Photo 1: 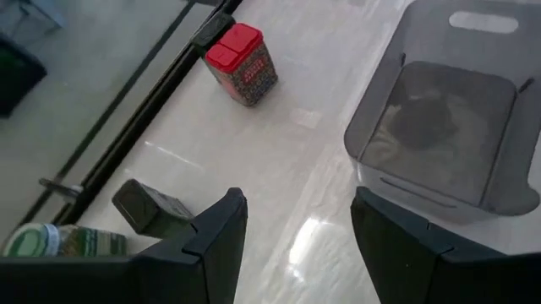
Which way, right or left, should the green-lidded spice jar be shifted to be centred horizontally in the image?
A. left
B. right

B.

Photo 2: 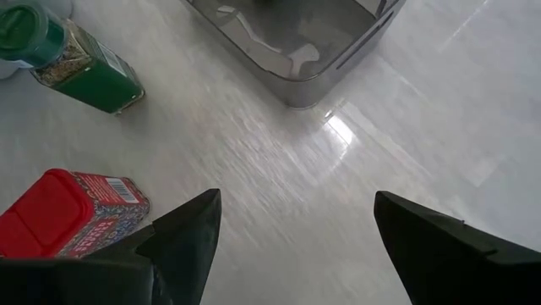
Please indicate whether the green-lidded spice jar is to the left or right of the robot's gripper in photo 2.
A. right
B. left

B.

